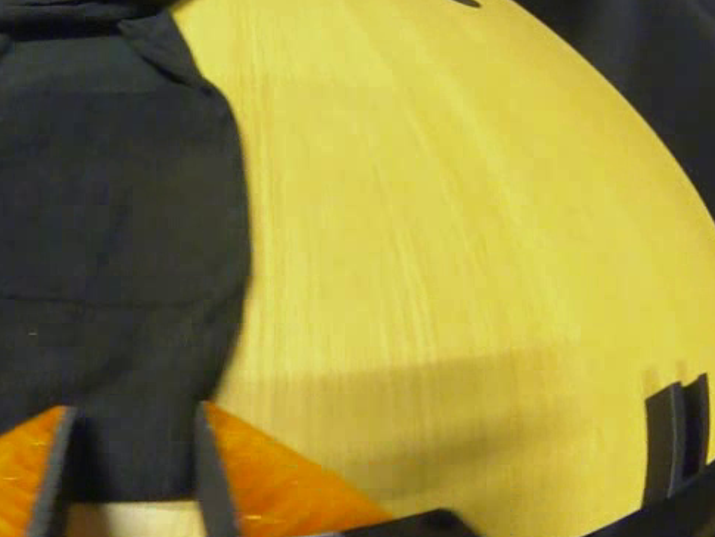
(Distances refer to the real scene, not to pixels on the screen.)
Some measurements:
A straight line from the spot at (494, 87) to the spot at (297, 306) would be 13.0 in long.
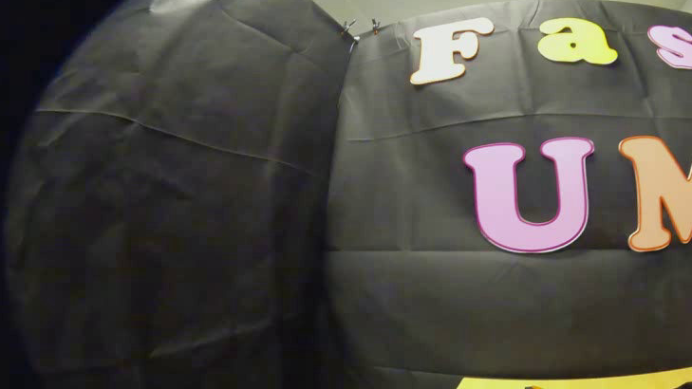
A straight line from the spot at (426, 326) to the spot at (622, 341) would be 23.1 in long.
